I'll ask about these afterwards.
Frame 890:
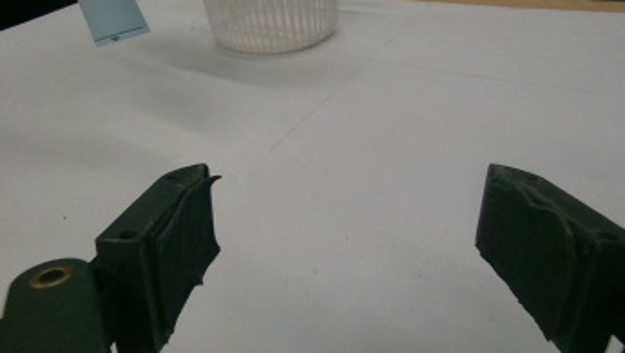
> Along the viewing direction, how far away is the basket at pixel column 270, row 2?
Around 0.316 meters
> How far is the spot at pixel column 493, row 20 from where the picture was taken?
Around 0.354 meters
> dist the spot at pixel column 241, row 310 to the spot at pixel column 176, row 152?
Around 0.128 meters
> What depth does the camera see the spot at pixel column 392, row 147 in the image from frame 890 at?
Around 0.229 meters
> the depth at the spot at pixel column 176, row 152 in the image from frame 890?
Around 0.251 meters
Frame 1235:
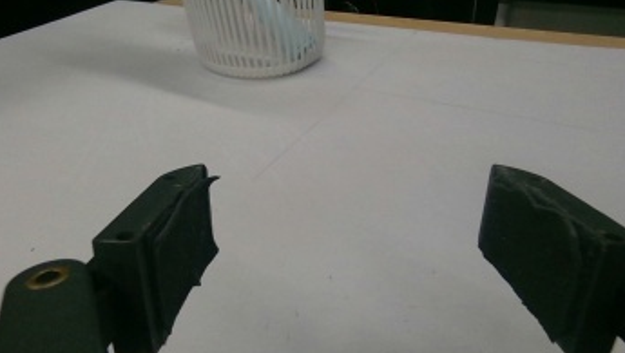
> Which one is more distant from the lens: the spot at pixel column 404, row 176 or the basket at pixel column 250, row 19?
The basket at pixel column 250, row 19
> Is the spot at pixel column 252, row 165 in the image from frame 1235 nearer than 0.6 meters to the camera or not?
Yes
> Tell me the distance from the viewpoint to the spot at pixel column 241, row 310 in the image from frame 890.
Around 0.160 meters
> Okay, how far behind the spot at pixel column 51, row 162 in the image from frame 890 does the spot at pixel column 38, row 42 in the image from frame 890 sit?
Around 0.194 meters
